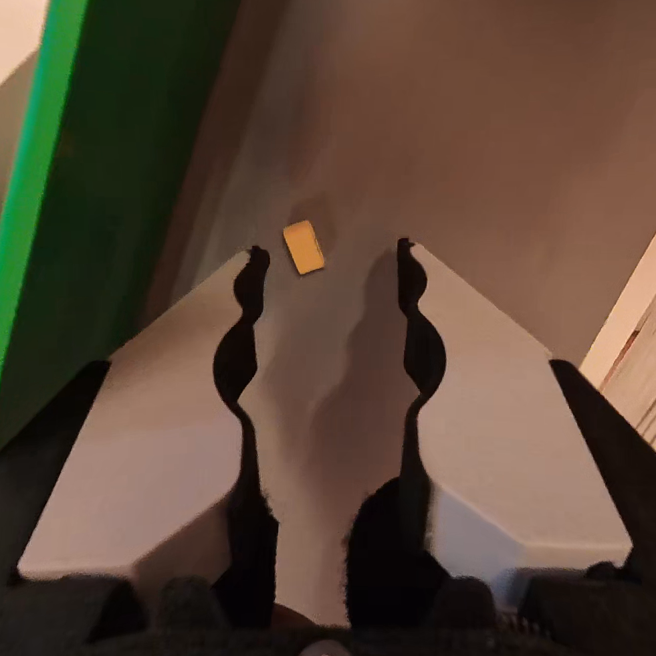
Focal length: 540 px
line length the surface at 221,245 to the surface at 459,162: 3.0 inches
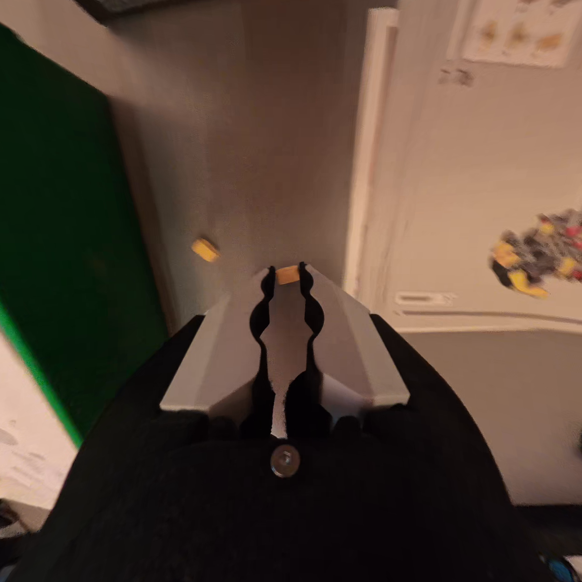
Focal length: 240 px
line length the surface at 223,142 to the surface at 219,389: 5.4 inches
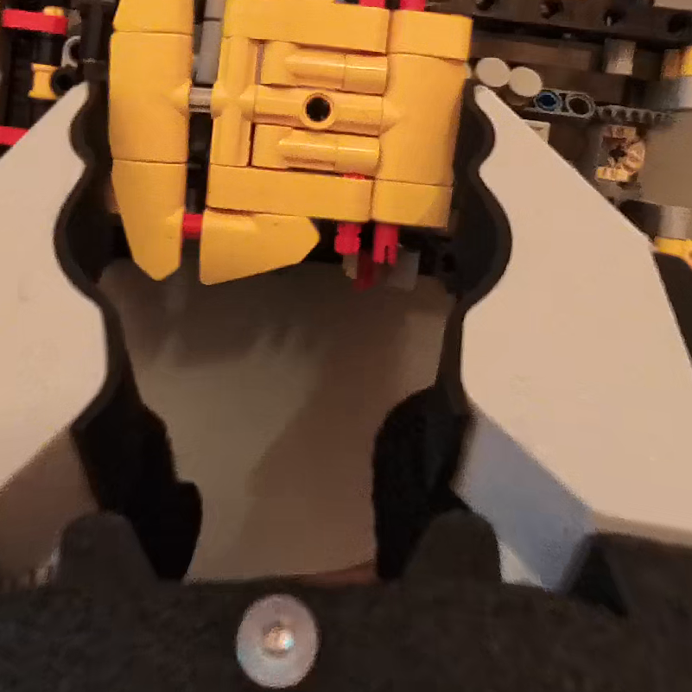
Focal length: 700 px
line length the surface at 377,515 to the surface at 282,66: 5.5 inches
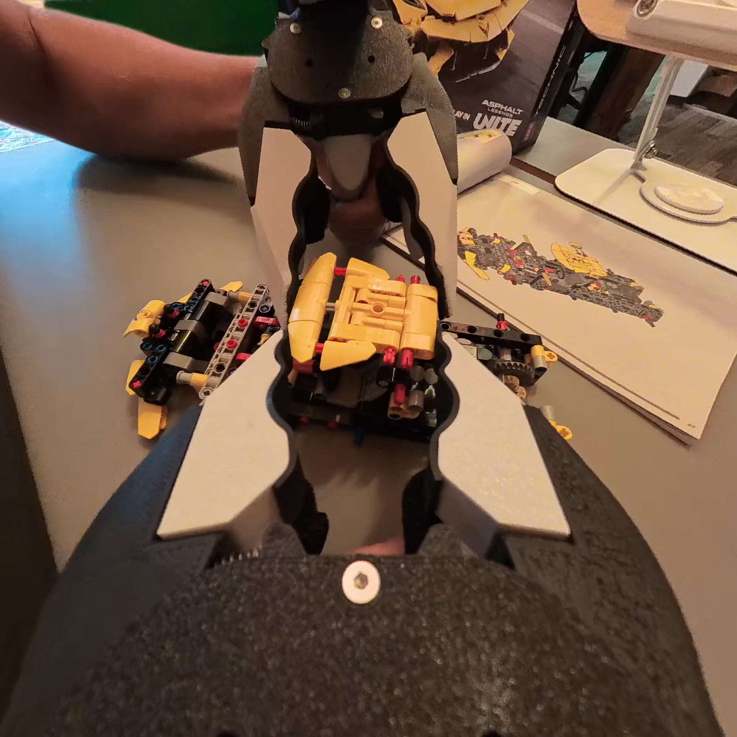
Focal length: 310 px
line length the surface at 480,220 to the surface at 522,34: 8.1 inches
